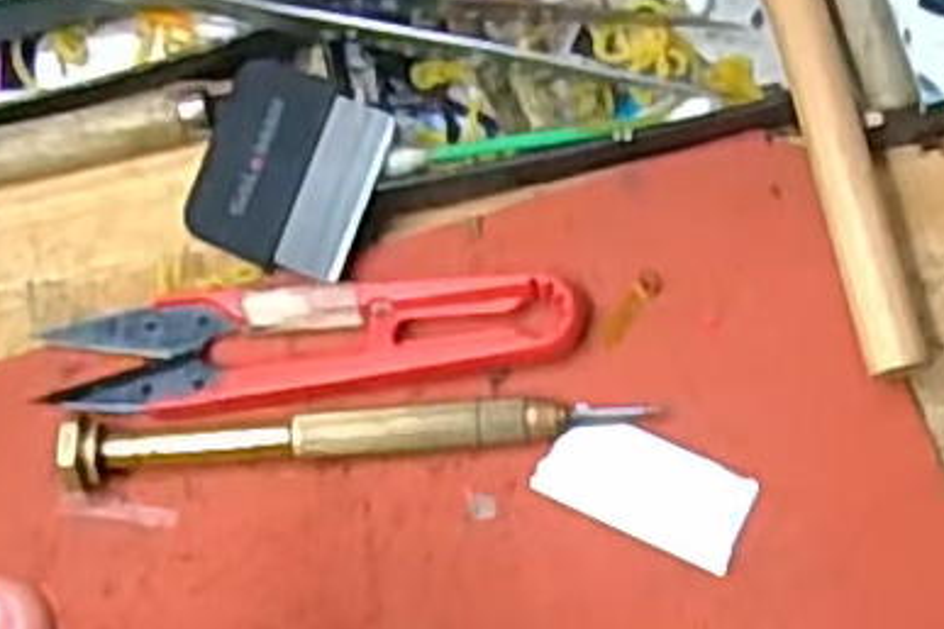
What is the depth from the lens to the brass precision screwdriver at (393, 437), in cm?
28.1
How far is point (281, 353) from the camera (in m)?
0.284
